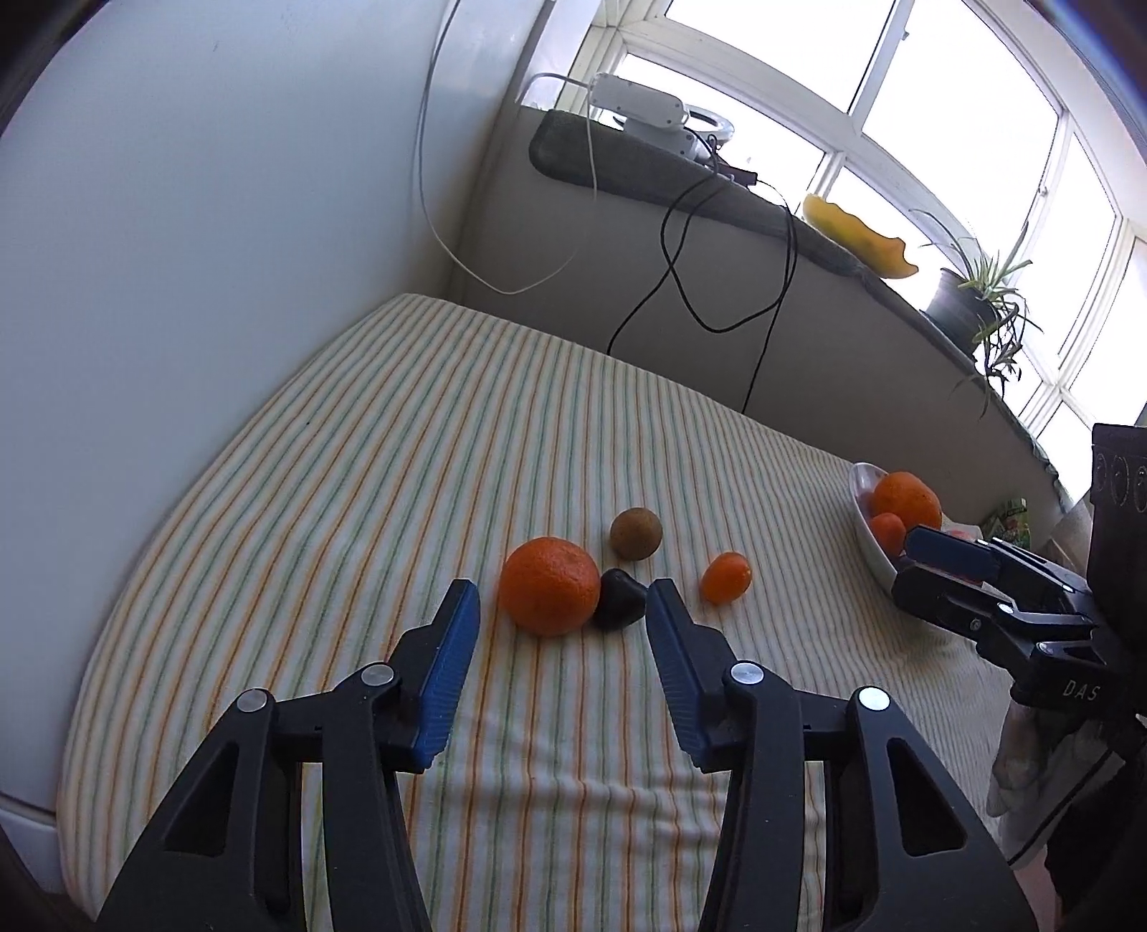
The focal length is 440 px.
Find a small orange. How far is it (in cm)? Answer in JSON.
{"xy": [551, 583], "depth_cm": 15.2}
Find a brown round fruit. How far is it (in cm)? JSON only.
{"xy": [635, 532], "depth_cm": 20.2}
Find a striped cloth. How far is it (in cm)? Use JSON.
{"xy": [444, 435], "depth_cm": 22.6}
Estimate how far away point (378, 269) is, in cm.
28.2
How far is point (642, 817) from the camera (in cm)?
11.9
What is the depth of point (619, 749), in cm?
13.9
